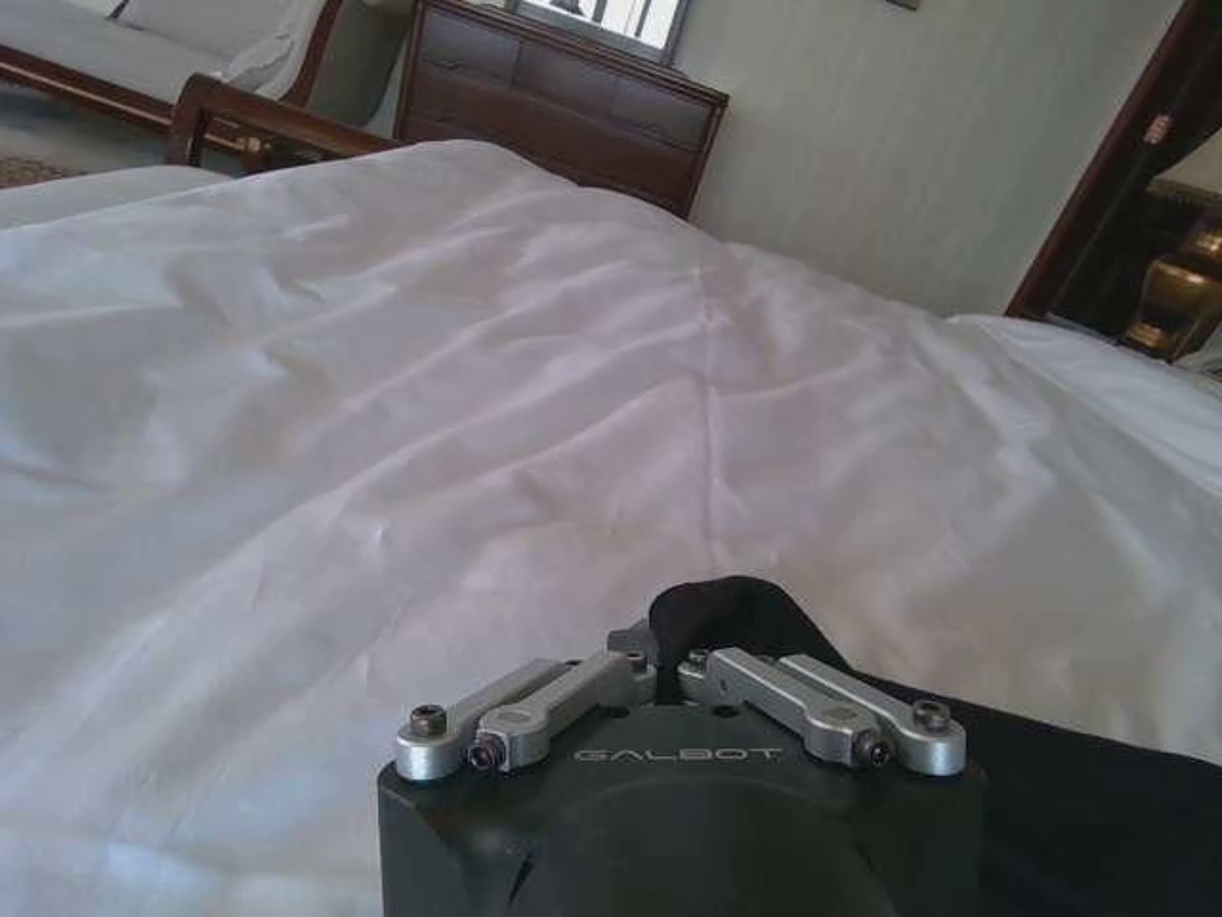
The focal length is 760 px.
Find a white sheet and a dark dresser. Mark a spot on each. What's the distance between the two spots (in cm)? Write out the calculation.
White sheet: at (367, 434), depth ≈ 41.0 cm
Dark dresser: at (608, 119), depth ≈ 266.3 cm
Gap in the image plane ≈ 122.5 cm
Depth gap = 266.3 − 41.0 = 225.3 cm
Straight-line distance = √(gap in the image plane² + depth gap²) = √(122.5² + 225.3²) = 256.4 cm
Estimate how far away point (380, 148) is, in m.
1.347
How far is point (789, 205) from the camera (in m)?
3.193
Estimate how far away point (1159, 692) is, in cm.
44.9
